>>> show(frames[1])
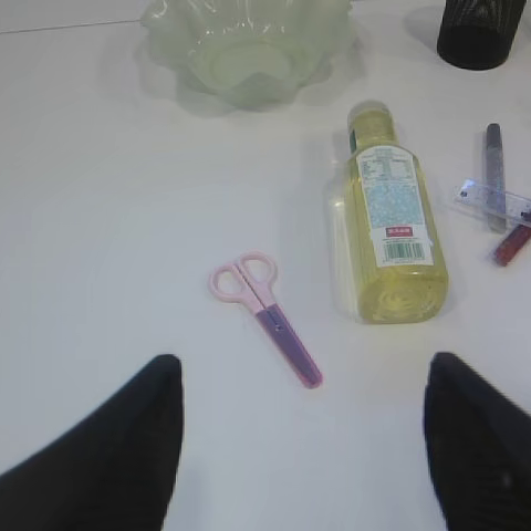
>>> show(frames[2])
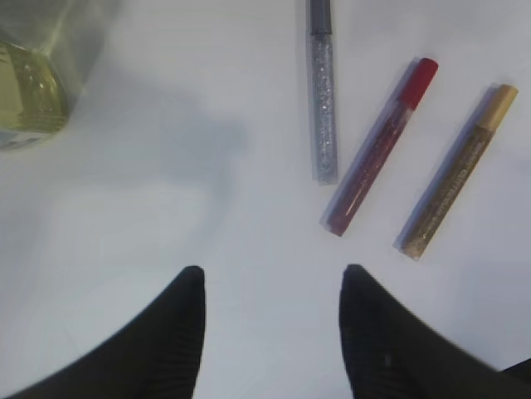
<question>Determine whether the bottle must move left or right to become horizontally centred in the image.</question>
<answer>Right</answer>
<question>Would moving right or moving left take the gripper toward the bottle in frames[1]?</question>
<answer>Right</answer>
